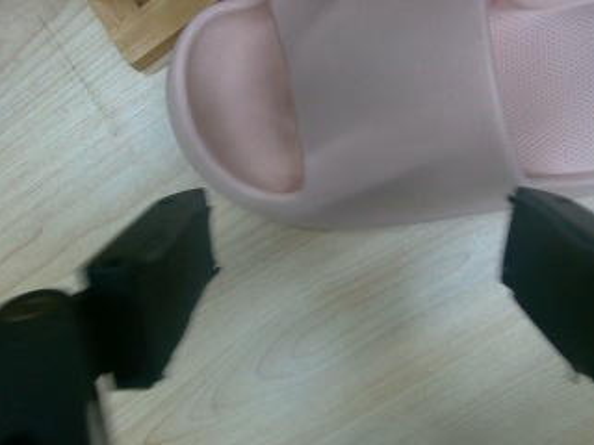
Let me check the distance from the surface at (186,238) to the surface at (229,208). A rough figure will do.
Best guess: 13cm.
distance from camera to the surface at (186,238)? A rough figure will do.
About 9cm.
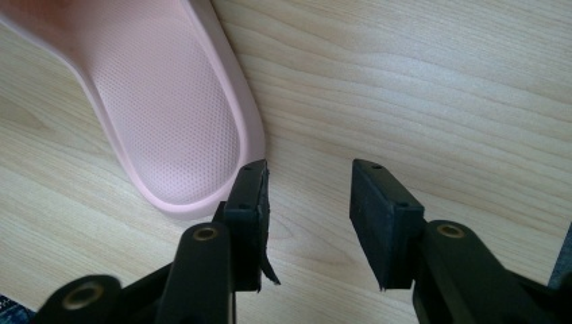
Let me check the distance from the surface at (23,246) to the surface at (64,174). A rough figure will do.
Best guess: 6cm.
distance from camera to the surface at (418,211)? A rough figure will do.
About 7cm.
